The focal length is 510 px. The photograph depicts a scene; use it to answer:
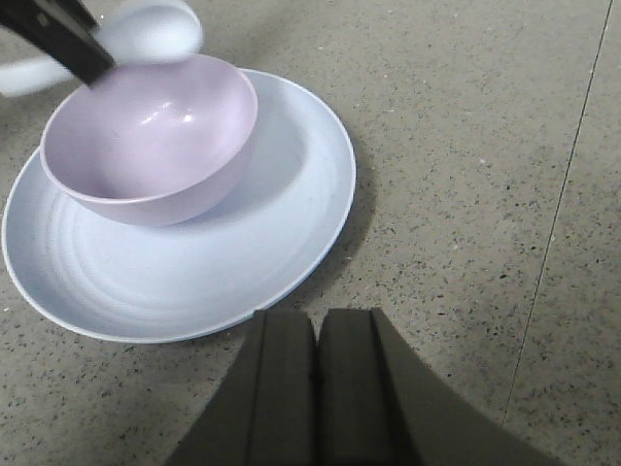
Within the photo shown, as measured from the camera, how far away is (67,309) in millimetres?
295

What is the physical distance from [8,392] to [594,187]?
38.1 cm

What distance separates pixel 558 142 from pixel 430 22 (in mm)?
176

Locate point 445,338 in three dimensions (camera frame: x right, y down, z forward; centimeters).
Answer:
(7.6, 5.9, 29.0)

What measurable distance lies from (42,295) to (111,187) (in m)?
0.079

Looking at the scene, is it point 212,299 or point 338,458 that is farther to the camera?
point 212,299

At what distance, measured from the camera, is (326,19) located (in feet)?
1.575

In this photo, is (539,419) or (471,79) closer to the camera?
(539,419)

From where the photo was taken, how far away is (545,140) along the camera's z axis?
367mm

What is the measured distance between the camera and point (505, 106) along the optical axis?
391mm

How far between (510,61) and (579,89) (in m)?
0.059

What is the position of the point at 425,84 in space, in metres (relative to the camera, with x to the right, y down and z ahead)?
(0.094, -0.122, 0.413)

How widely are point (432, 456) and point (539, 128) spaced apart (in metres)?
0.360

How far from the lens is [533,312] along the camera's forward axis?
0.966 feet

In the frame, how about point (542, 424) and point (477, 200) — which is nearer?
point (542, 424)

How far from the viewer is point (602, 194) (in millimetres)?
337

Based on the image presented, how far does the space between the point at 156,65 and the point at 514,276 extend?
27.5cm

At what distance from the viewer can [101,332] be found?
28.1 cm

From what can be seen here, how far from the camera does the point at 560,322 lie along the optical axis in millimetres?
290

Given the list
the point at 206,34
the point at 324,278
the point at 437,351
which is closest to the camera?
the point at 437,351

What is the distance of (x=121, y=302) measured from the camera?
30.6 cm

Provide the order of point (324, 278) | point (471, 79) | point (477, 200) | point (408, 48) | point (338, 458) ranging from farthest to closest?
point (408, 48)
point (471, 79)
point (477, 200)
point (324, 278)
point (338, 458)

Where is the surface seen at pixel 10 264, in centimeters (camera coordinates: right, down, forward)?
(-17.5, 1.8, 30.5)
